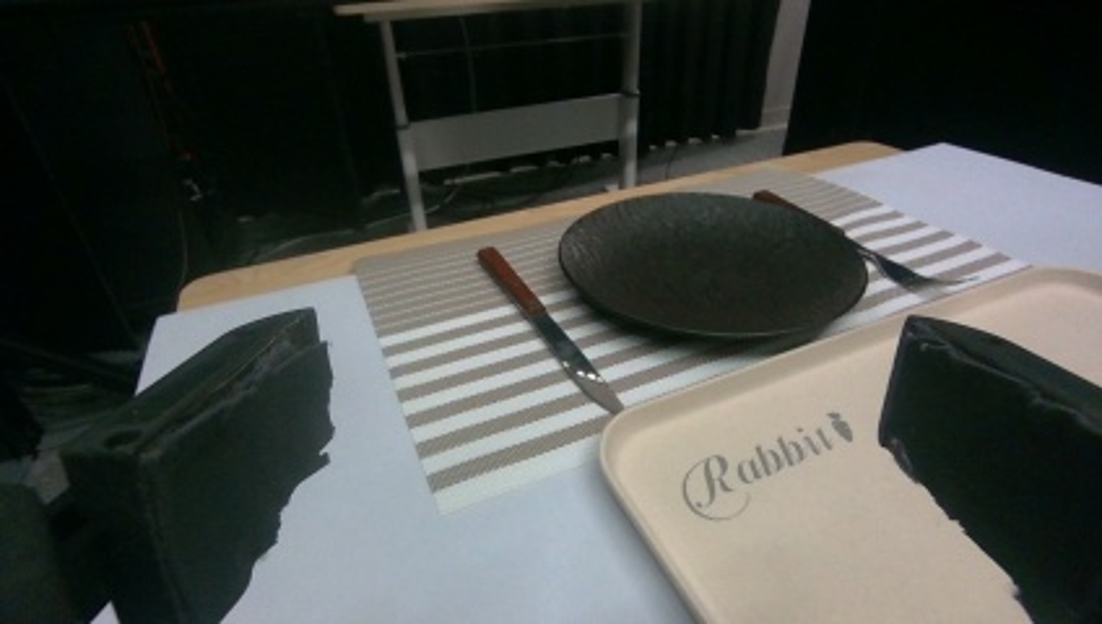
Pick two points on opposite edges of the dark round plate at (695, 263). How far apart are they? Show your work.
Actual span ≈ 20.2 cm
Opposite edges: (562, 265), (864, 265)
Span in the image = 864 - 562 = 302 px
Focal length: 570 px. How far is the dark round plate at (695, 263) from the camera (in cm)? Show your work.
Depth = focal length * actual span / span in the image = 570 * 20.2 / 302 = 38.1 cm
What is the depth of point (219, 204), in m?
1.810
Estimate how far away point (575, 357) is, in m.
0.334
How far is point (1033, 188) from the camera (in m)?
0.531
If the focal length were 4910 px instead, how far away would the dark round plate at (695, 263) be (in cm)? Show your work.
Depth = focal length * actual span / span in the image = 4910 * 20.2 / 302 = 328.4 cm
